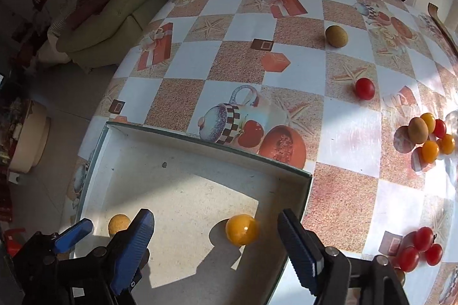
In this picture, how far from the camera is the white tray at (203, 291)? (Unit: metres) 0.147 metres
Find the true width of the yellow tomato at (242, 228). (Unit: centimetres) 2.5 centimetres
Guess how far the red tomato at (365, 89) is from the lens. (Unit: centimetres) 13.2 centimetres
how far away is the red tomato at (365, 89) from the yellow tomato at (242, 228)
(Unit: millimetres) 166 millimetres
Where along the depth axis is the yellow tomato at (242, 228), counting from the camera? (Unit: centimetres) 13.3 centimetres
